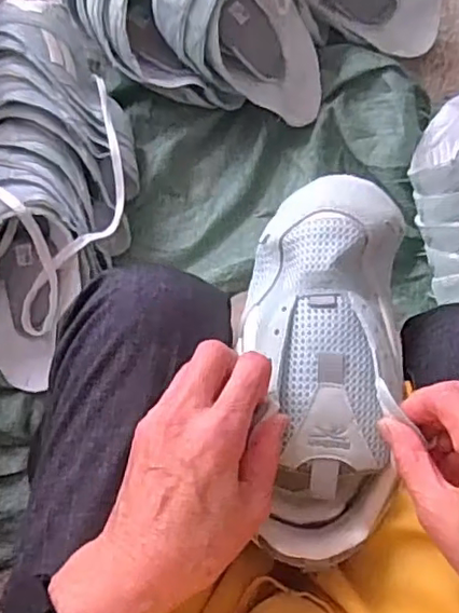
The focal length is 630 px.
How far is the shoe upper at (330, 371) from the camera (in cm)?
40.8
